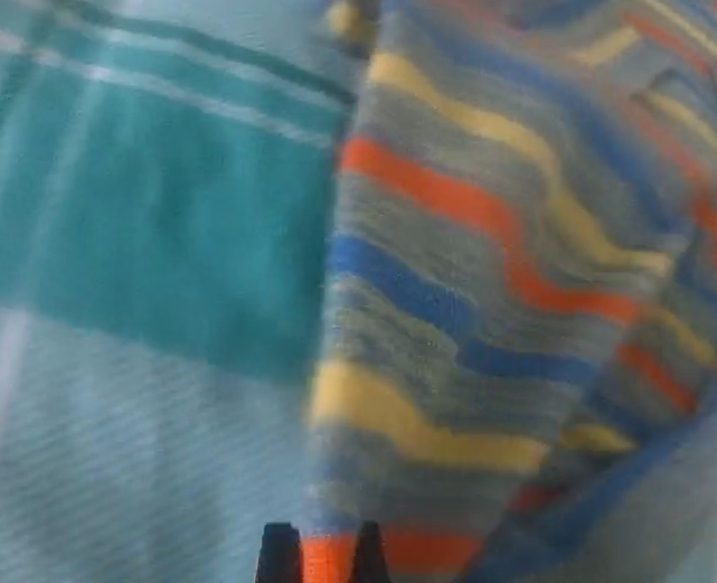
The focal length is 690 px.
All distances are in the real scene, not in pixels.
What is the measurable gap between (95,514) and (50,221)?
0.07m

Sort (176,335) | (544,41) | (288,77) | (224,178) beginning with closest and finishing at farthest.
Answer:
(176,335) < (224,178) < (288,77) < (544,41)

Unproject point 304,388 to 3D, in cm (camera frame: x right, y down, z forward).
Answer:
(-1.3, 2.4, 17.3)

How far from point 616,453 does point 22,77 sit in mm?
211

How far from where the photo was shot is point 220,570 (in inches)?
5.76

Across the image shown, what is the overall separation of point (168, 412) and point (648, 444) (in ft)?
0.52

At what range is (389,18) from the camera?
0.706ft

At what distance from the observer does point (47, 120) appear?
0.537 feet

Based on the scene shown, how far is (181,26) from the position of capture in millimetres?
194

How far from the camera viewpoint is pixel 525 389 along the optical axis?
19.3 centimetres

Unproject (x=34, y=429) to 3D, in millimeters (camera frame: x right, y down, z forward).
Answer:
(-71, 29, 137)

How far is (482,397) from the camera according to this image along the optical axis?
18.5 cm

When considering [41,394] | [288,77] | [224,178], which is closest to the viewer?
[41,394]

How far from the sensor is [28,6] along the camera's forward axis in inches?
6.74

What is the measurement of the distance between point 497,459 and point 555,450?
26mm

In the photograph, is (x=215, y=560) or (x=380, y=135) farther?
(x=380, y=135)

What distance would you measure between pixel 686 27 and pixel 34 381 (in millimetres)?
385

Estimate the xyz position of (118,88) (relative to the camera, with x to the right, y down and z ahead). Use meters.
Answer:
(-0.065, -0.057, 0.176)

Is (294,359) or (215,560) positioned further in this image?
(294,359)

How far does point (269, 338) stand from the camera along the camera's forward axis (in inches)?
6.81

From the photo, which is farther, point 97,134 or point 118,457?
point 97,134

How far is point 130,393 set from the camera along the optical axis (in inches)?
5.95

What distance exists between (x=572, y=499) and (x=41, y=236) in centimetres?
16.4
